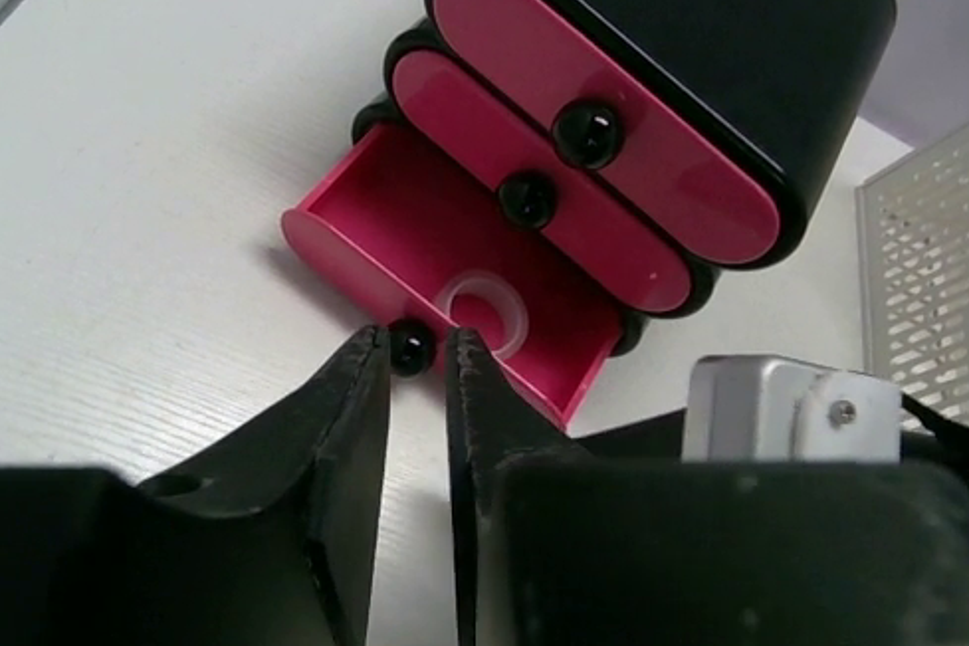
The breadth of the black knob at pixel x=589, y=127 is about 2.8cm.
